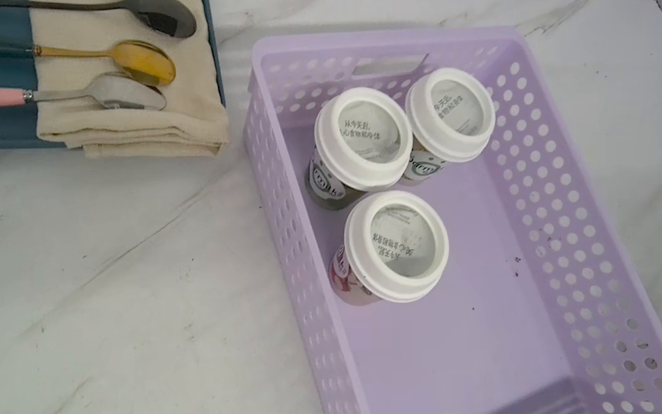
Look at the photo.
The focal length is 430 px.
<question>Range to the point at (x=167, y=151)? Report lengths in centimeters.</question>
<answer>around 30.8 centimetres</answer>
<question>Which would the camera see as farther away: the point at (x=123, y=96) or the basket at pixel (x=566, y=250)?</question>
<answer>the basket at pixel (x=566, y=250)</answer>
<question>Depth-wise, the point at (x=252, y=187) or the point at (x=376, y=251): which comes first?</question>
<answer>the point at (x=376, y=251)</answer>
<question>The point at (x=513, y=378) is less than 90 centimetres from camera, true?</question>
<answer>yep</answer>
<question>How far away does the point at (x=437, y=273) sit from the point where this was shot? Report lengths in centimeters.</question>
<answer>around 28.8 centimetres</answer>
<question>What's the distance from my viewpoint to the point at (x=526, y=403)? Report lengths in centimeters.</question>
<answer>around 38.1 centimetres</answer>
